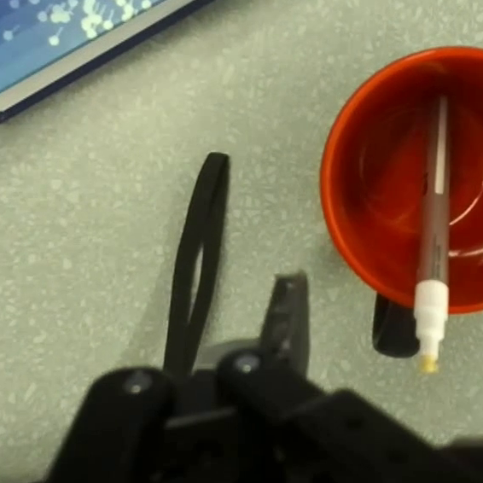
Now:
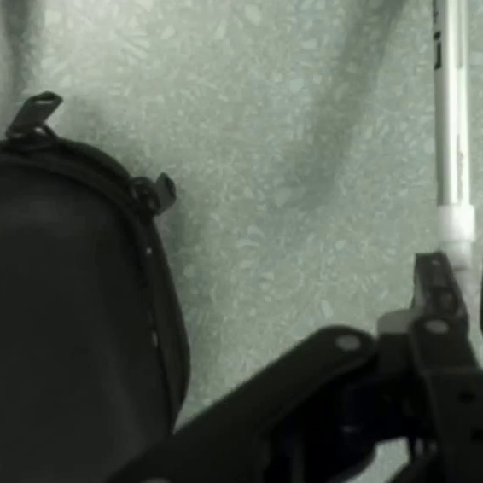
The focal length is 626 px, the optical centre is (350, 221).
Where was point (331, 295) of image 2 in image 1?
out of view
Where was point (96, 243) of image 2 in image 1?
out of view
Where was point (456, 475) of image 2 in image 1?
on the gripper
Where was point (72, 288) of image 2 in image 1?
out of view
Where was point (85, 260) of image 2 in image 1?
out of view
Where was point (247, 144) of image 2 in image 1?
hidden
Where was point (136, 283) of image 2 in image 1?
out of view
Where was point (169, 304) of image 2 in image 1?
out of view
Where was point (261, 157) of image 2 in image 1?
hidden
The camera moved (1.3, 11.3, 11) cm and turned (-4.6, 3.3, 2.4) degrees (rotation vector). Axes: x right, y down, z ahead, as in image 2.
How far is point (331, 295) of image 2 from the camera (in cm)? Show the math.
In image 1: out of view, so can't triangulate
Depth by eye ≈ 22.5 cm
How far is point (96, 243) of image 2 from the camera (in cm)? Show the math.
In image 1: out of view, so can't triangulate
Depth by eye ≈ 16.2 cm
